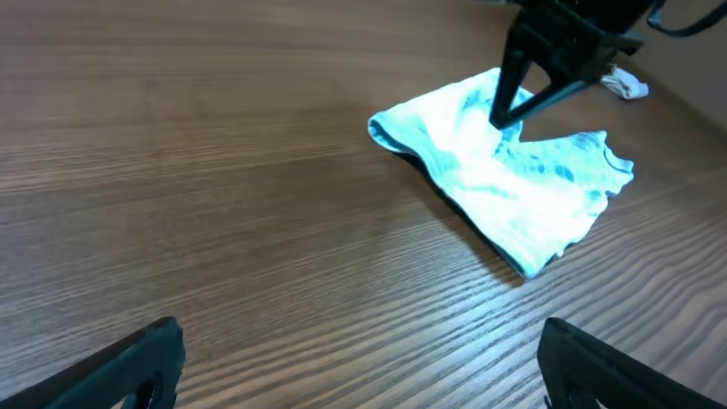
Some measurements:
lateral move to align with the garment at (528, 188) - 15.3 centimetres to the right.
the garment at (528, 188) distance along gripper axis - 24.4 centimetres.
